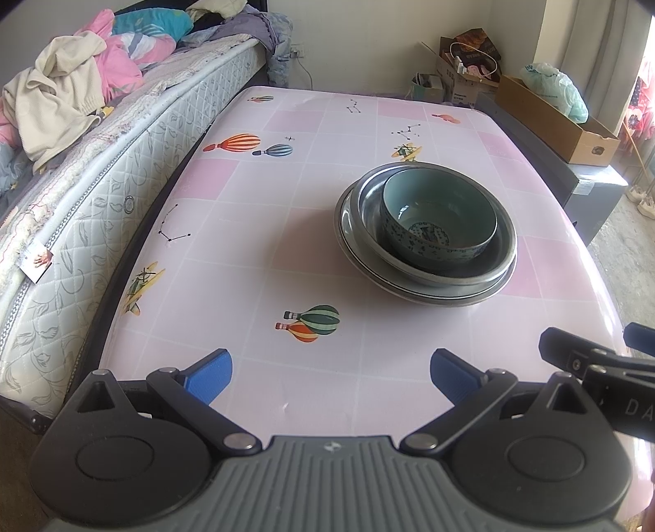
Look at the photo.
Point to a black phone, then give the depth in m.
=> black phone not visible
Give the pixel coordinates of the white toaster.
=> can't see any white toaster
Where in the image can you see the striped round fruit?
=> not found
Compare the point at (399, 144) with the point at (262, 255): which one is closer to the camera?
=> the point at (262, 255)
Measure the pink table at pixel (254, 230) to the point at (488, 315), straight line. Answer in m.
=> 0.269 m
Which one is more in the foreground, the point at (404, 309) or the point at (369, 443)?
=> the point at (369, 443)
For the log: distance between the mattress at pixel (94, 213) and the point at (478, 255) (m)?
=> 0.663 m
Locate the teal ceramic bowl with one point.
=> (440, 221)
